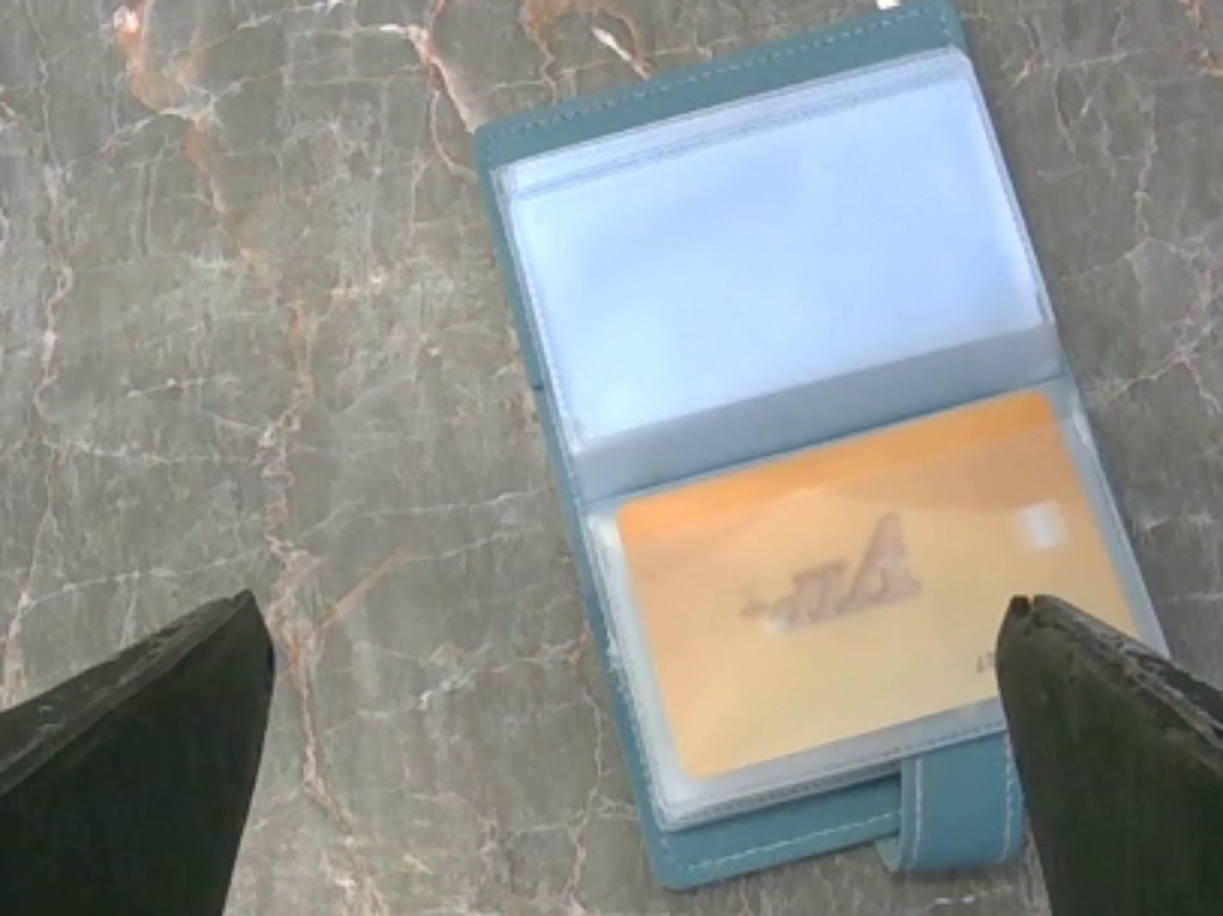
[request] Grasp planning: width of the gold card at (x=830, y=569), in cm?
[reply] Edge to edge, the gold card at (x=830, y=569) spans 5.3 cm.
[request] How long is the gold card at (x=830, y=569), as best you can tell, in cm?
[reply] From one end to the other, the gold card at (x=830, y=569) is roughly 8.6 cm.
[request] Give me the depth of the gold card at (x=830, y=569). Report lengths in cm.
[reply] The depth of the gold card at (x=830, y=569) is 24.2 cm.
